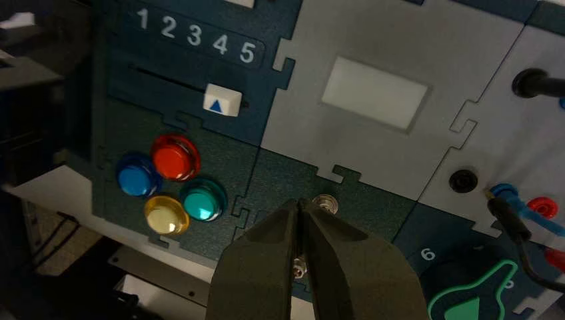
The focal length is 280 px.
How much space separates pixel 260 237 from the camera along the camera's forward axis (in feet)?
0.30

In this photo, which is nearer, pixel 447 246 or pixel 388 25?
pixel 388 25

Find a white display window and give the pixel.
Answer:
(374,93)

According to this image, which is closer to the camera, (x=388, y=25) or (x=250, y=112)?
(x=388, y=25)

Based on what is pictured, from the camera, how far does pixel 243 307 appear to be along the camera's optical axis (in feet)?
0.23

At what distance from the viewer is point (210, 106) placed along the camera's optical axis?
162 millimetres

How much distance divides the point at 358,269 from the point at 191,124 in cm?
13.9

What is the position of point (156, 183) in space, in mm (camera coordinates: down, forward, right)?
(18, 198, -87)

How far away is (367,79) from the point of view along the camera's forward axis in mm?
149

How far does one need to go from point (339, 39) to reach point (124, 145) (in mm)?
154

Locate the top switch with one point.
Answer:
(324, 201)

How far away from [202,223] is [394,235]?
0.13 metres

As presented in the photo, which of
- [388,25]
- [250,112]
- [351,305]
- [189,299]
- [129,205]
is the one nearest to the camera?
[351,305]

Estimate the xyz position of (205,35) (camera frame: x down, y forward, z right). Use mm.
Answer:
(-68, 156, -42)

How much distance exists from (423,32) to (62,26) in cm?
20.3

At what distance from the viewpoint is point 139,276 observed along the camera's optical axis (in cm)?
46.6

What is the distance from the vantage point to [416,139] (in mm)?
155

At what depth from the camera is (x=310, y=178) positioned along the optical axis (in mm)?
176

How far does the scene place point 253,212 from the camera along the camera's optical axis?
0.19 meters
